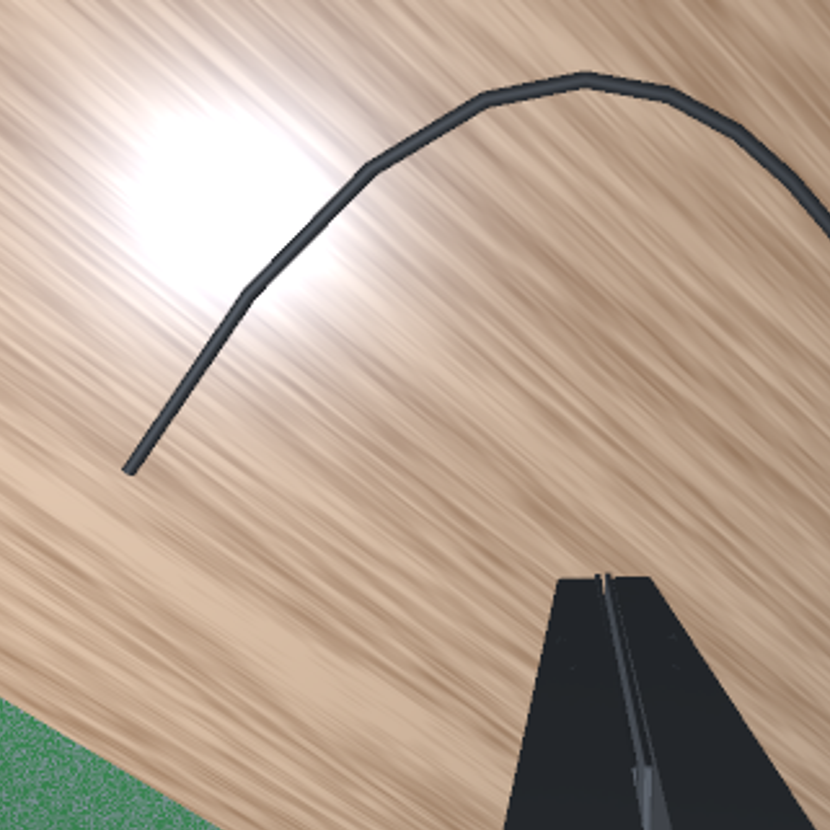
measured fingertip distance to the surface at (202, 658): 155 mm
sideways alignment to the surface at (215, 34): 76 mm left
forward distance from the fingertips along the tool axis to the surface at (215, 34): 90 mm
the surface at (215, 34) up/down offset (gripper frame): 85 mm up
